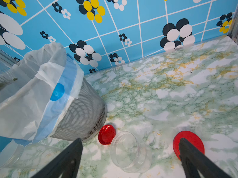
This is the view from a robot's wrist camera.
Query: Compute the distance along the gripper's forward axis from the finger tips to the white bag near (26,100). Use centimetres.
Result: 9.1 centimetres
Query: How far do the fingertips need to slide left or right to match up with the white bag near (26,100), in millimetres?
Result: left by 191 millimetres
